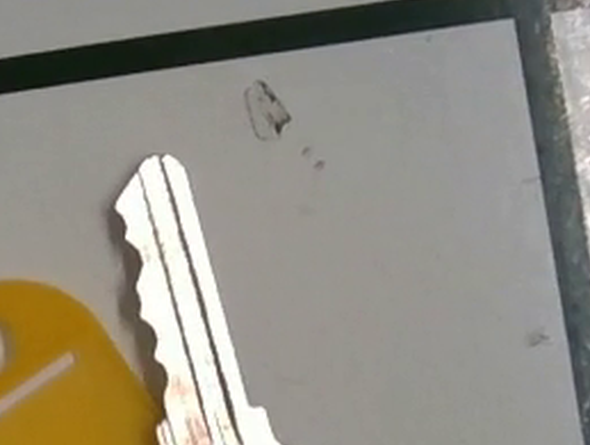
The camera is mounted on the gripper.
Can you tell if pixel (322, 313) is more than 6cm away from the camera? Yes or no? Yes
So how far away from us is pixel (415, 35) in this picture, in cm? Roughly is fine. 10cm
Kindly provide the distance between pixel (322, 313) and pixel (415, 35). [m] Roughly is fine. 0.03m
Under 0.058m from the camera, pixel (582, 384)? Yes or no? No
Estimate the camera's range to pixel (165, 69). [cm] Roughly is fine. 10cm
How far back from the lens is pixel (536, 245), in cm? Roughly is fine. 10cm
